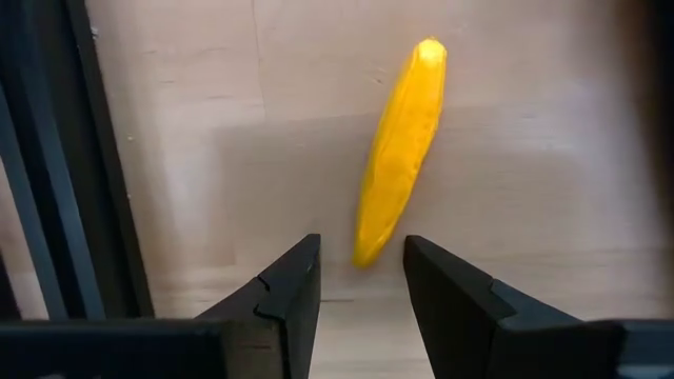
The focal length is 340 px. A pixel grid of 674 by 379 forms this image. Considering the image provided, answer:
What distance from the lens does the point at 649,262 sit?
0.342 feet

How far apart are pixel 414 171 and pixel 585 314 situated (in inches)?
2.95

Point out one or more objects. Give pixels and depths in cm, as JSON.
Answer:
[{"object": "long yellow toy vegetable", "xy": [399, 153], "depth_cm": 9.6}]

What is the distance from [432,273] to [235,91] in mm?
77

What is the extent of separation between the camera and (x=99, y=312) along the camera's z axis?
0.10m

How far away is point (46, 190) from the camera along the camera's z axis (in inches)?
3.82

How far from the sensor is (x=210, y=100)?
105 mm

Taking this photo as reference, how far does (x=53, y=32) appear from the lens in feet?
0.30

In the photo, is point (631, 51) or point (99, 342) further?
point (631, 51)

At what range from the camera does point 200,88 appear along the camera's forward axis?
104 millimetres

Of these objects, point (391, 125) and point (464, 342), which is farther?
point (391, 125)

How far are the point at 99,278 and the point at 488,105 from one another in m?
0.13

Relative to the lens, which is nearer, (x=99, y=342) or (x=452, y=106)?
(x=99, y=342)

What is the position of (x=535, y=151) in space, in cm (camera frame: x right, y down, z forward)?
(5.8, -1.2, 10.0)

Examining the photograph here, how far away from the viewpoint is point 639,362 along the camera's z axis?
36 mm

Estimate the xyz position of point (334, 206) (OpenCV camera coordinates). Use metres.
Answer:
(-0.002, 0.005, 0.109)

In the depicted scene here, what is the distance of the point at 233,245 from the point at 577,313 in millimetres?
116

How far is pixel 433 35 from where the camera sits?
9.5cm
